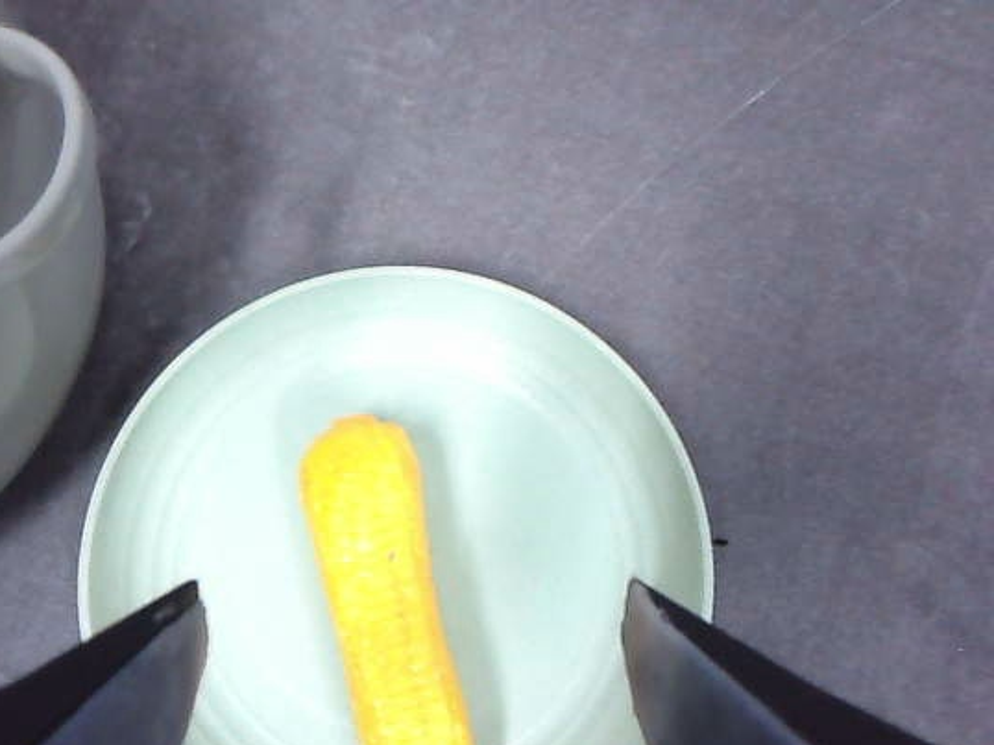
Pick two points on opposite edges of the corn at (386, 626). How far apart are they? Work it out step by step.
Actual span ≈ 3.1 cm
Edge pixels: (339, 636), (438, 616)
Span in pixels = √((438 - 339)² + (636 - 616)²) = 101 px
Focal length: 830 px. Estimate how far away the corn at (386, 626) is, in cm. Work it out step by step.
Depth = focal length × actual span / span in pixels = 830 × 3.1 / 101 = 25.5 cm
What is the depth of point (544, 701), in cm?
27.6
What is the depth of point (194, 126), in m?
0.34
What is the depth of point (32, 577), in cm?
29.1
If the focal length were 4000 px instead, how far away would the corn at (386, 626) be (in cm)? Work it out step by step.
Depth = focal length × actual span / span in pixels = 4000 × 3.1 / 101 = 122.8 cm
